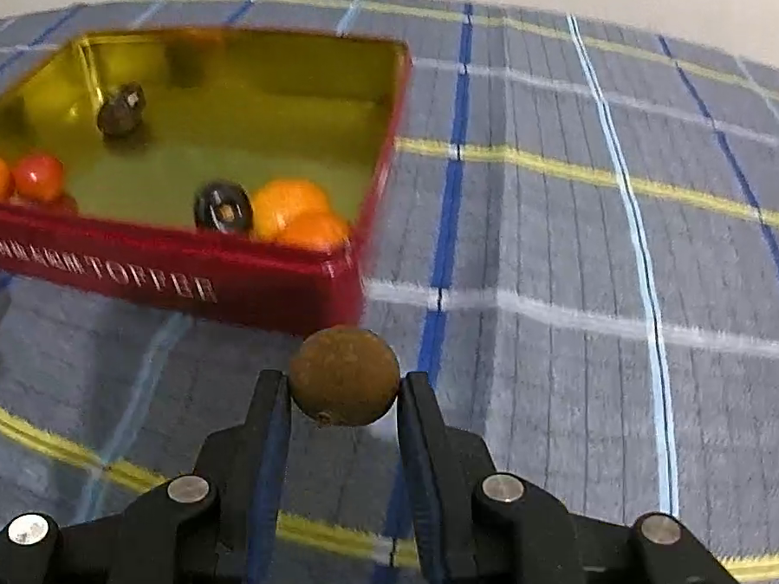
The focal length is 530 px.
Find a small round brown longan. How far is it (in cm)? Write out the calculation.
Pixel: (343, 375)
Opposite edges: (288, 376), (400, 376)
Span in the image = 400 − 288 = 112 px
Physical span ≈ 2.4 cm
Depth = focal length × physical span / span in the image = 530 × 2.4 / 112 = 11.4 cm
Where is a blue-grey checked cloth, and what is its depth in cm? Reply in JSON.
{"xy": [692, 271], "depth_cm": 23.3}
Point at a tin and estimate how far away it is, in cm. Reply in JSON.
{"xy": [172, 275], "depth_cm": 20.1}
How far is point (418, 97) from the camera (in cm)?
34.1
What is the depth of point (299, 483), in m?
0.17
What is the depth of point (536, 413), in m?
0.18
